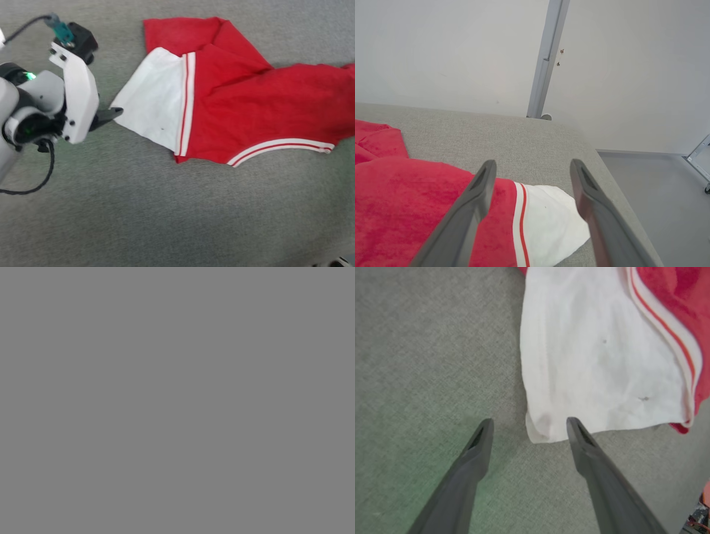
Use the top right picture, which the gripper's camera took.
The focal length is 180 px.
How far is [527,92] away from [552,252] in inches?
17.70

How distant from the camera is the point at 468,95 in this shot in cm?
52.0

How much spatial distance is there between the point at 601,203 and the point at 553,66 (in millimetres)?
536

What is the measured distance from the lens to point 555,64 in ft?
1.835

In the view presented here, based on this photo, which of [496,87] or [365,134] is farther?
[496,87]

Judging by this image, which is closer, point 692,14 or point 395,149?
point 395,149

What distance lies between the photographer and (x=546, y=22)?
1.559ft

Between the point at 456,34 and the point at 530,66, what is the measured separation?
7.86 inches

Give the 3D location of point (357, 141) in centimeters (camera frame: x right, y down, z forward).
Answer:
(-24.4, 1.1, 24.1)

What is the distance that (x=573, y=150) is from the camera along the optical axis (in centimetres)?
36.1

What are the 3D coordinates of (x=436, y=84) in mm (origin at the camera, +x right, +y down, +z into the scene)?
(-261, -132, 481)

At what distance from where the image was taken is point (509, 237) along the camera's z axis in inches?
6.70

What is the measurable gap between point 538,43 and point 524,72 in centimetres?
8.6

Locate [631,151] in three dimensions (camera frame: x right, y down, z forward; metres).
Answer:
(0.497, 0.089, 0.929)

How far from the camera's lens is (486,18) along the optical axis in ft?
1.363

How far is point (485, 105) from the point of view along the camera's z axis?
0.553m

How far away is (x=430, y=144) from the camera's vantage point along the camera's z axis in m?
0.282

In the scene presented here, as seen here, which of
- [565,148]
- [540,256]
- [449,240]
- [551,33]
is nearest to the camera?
[449,240]

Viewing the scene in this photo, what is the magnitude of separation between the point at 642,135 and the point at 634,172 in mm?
198

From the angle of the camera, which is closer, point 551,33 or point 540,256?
point 540,256

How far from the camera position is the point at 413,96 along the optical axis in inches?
19.15

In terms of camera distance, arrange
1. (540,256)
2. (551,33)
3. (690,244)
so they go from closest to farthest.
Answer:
(540,256) → (551,33) → (690,244)

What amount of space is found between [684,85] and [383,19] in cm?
101.1
